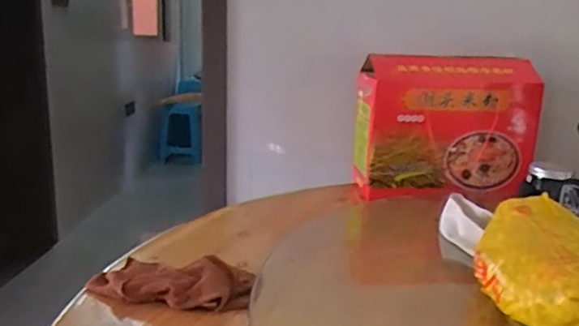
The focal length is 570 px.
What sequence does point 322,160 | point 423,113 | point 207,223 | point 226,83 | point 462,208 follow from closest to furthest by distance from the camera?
point 462,208 < point 207,223 < point 423,113 < point 226,83 < point 322,160

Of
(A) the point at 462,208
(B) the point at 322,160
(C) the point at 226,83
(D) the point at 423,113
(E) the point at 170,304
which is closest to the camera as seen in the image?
(E) the point at 170,304

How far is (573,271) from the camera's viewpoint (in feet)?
2.13

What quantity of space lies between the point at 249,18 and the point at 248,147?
1.166 feet

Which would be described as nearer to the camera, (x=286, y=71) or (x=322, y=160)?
(x=286, y=71)

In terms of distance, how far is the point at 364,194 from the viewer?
4.225ft

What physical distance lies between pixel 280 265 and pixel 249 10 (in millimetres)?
825

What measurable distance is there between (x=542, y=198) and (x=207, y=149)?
2.930 feet

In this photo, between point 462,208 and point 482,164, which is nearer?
point 462,208

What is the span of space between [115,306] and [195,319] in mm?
121

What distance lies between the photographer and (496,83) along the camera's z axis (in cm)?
124.6

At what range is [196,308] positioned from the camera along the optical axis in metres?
0.78

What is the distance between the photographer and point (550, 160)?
4.891 ft

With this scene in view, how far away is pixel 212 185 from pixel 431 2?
3.085 feet

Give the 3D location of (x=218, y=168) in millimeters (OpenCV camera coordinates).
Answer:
(-191, 14, 1528)

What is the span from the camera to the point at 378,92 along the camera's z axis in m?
1.22

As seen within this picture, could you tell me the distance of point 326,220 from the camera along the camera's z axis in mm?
1180

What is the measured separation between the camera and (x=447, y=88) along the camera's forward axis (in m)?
1.23

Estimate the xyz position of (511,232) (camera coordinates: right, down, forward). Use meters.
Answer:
(0.299, 0.094, 0.766)

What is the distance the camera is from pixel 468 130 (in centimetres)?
124.8

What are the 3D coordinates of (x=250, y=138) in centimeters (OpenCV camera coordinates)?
(-10.9, -7.0, 161.3)

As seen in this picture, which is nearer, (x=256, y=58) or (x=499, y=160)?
(x=499, y=160)

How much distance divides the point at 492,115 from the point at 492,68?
0.381 ft
